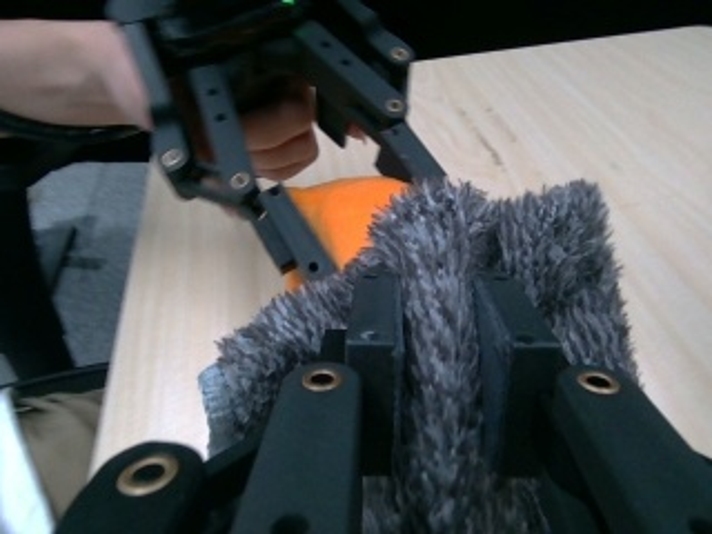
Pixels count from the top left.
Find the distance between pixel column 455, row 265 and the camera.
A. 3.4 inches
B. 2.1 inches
A
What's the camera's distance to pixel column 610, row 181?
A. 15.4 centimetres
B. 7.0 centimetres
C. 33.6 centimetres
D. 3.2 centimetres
C
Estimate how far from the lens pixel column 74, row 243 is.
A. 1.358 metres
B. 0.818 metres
A
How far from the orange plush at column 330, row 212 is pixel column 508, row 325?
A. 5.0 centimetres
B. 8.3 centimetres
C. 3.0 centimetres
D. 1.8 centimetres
B
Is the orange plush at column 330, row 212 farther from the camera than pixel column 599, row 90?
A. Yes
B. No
B
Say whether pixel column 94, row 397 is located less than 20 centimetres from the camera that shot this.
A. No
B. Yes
A
